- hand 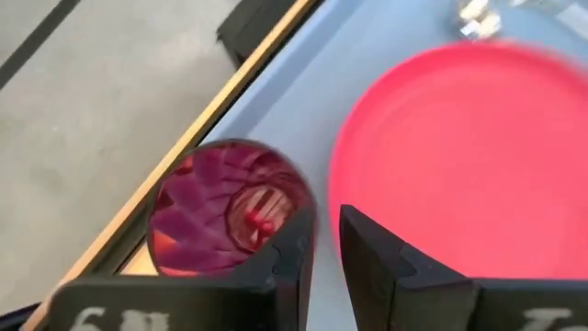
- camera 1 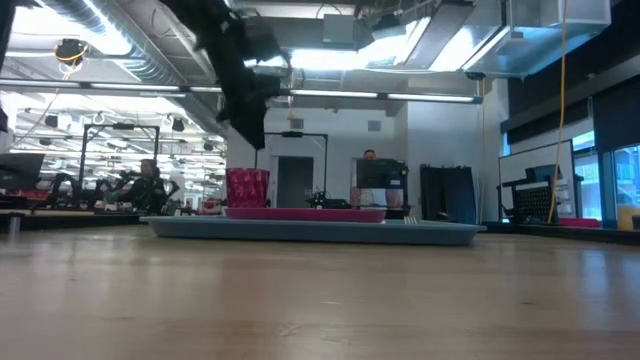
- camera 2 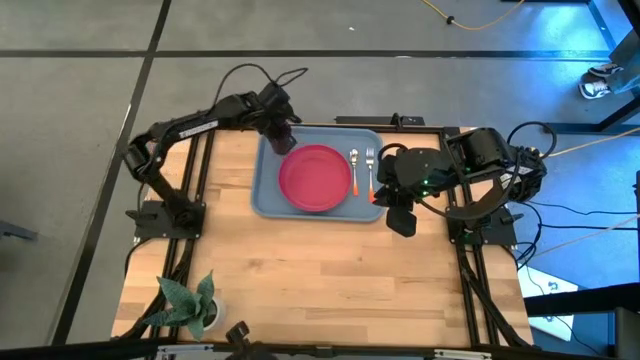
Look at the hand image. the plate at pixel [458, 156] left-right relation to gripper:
Right.
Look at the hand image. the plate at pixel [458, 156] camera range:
0.239 metres.
